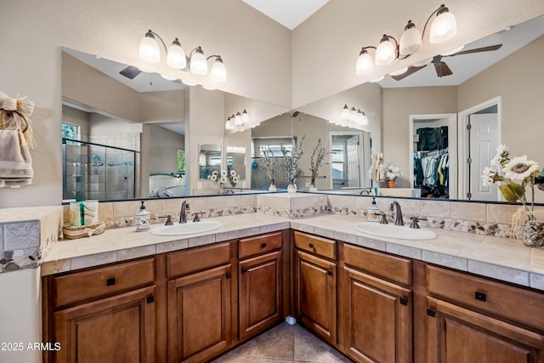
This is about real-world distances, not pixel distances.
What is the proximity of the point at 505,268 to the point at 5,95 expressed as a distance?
2492 mm

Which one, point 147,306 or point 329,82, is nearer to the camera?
point 147,306

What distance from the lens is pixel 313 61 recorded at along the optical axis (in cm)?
255

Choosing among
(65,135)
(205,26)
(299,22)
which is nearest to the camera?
(65,135)

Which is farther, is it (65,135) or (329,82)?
(329,82)

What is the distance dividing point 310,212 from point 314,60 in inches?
64.5

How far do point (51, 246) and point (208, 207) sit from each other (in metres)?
1.06

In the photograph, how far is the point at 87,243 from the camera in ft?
4.17

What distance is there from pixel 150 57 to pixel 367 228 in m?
2.06

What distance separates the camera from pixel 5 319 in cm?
93

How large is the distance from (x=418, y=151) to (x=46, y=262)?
89.7 inches

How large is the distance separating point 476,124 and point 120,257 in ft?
7.20

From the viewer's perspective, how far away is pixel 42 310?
101cm

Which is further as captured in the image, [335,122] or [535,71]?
[335,122]

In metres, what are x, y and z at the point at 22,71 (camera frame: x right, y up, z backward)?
(-1.47, 0.65, -1.38)

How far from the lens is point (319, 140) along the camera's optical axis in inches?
99.8

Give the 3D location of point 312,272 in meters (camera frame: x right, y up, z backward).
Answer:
(0.30, -0.68, -1.74)

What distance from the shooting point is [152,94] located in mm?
1843

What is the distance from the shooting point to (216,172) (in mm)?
2215

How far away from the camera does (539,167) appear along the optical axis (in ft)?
4.00

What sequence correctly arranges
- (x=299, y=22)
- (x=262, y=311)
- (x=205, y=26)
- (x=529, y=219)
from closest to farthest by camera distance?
1. (x=529, y=219)
2. (x=262, y=311)
3. (x=205, y=26)
4. (x=299, y=22)

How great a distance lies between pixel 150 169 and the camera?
1833 mm

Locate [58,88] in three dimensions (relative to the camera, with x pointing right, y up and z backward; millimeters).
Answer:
(-1354, 587, -1479)
